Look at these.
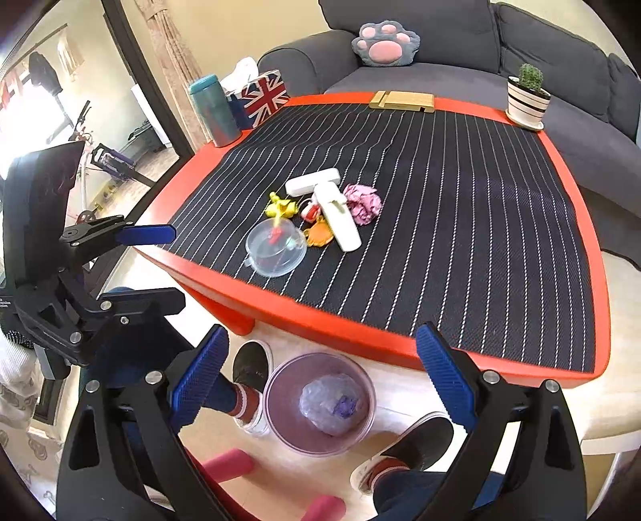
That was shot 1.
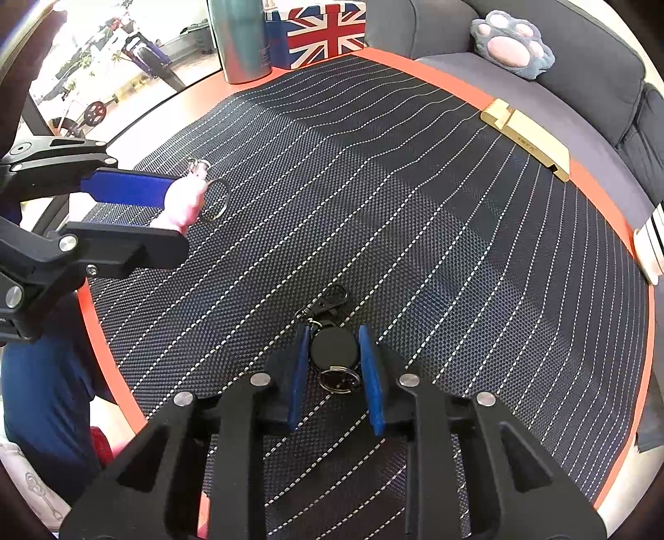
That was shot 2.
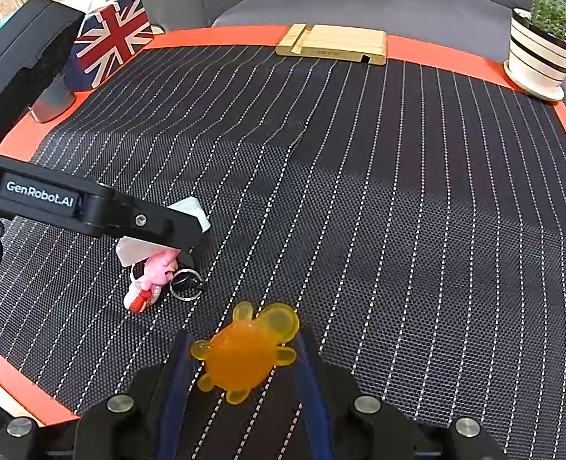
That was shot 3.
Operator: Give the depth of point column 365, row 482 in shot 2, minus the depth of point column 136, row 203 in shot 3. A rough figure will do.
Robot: -5 cm.
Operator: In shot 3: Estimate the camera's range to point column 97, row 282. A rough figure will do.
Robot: 21 cm.
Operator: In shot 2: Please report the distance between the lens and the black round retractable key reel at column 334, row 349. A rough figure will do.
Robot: 11 cm.
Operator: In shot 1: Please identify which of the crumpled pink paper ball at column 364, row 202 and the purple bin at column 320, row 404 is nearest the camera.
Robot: The crumpled pink paper ball.
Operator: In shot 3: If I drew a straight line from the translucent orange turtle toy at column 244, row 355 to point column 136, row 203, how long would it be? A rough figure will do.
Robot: 8 cm.
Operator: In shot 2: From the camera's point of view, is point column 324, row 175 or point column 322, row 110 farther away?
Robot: Point column 322, row 110.
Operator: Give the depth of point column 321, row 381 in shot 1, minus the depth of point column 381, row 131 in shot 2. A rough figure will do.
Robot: 36 cm.
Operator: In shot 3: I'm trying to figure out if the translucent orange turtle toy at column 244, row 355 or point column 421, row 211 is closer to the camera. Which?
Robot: The translucent orange turtle toy at column 244, row 355.
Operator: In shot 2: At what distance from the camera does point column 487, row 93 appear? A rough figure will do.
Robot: 34 cm.
